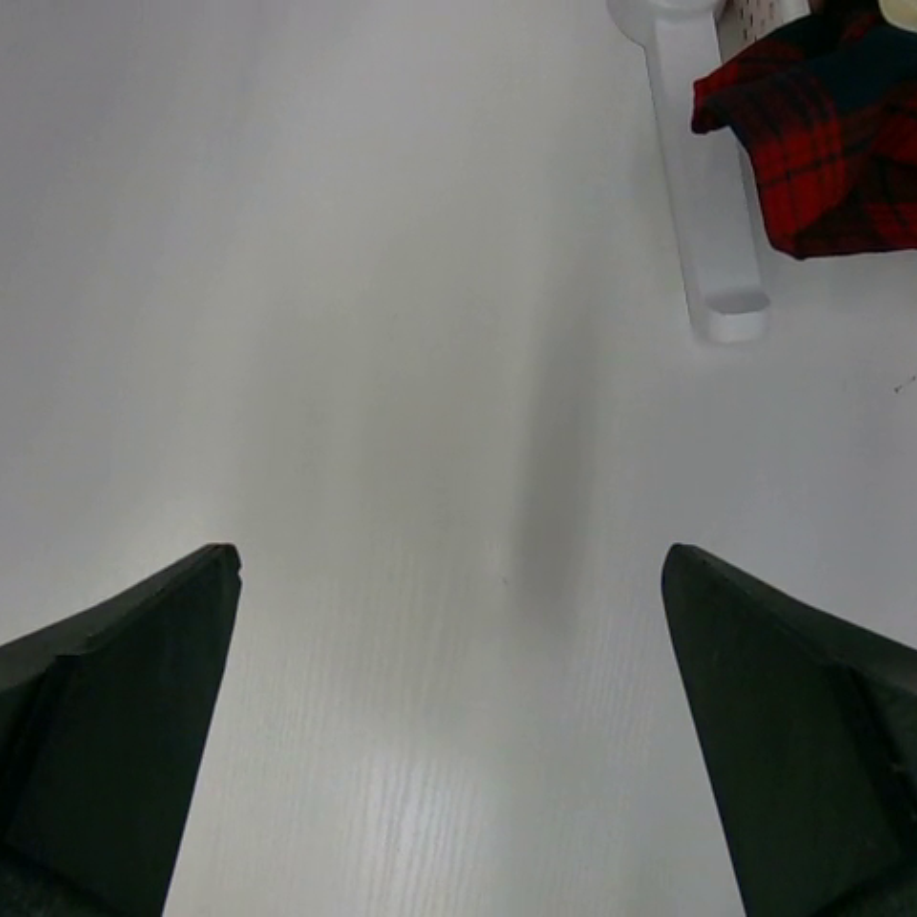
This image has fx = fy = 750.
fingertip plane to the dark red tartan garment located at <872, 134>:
0.16 meters.
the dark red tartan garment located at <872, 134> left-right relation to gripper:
Right.
